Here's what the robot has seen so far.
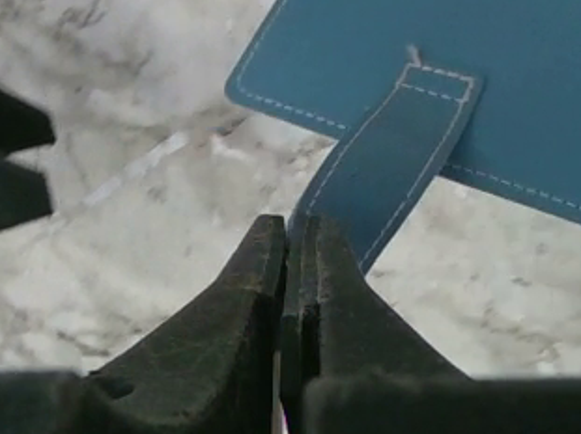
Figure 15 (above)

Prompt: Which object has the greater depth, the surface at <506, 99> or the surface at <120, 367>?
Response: The surface at <506, 99> is farther.

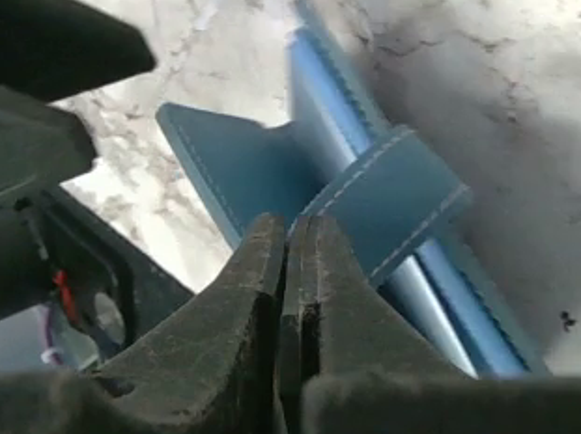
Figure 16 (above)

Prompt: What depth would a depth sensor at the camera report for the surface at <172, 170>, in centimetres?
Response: Estimated at 35.0 cm.

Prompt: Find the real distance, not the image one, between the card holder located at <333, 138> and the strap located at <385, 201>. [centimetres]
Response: ~3.7 cm

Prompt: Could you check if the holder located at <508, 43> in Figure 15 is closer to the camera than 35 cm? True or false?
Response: True.

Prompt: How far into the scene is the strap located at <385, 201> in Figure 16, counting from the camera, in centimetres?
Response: 16.3 cm from the camera.

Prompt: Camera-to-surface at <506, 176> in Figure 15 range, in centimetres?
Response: Maybe 17.2 cm.

